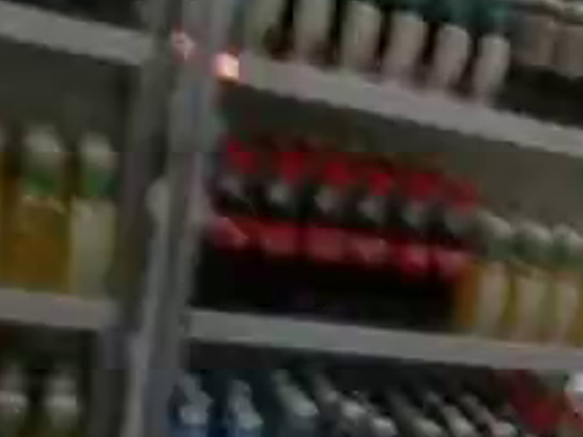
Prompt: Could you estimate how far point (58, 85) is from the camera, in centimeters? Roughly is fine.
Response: approx. 147 centimeters

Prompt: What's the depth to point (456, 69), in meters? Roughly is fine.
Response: approx. 1.37 meters

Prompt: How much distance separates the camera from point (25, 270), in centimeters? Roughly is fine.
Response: approx. 122 centimeters

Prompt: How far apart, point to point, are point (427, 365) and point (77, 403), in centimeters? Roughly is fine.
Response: approx. 67 centimeters

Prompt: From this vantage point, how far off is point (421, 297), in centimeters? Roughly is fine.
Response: approx. 140 centimeters

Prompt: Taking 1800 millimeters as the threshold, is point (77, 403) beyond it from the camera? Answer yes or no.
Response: no

